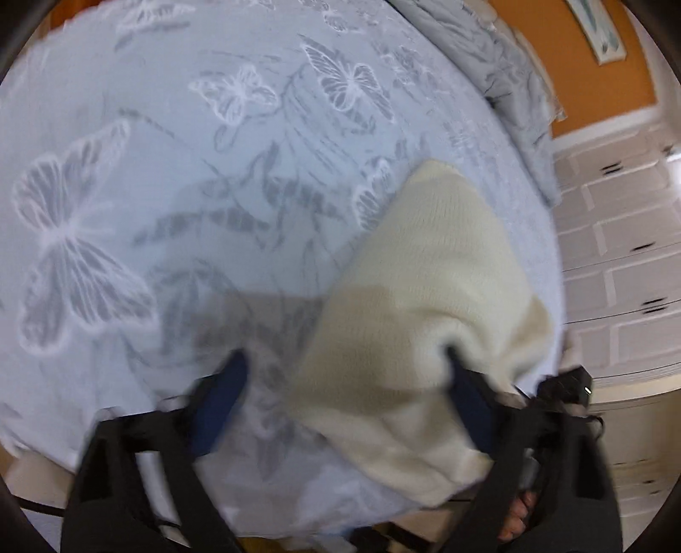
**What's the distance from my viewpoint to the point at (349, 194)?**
Depth: 19.7 centimetres.

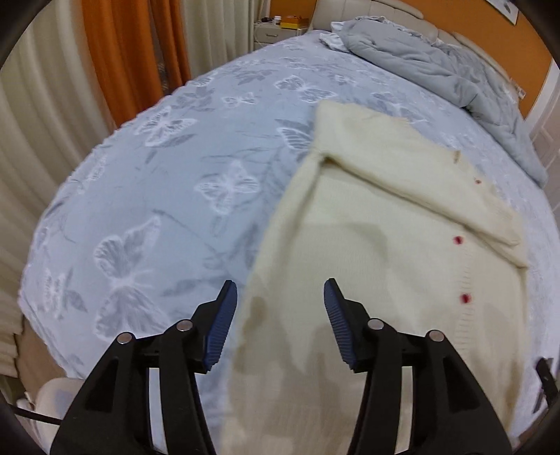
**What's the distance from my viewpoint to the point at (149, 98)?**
Depth: 81.3 centimetres.

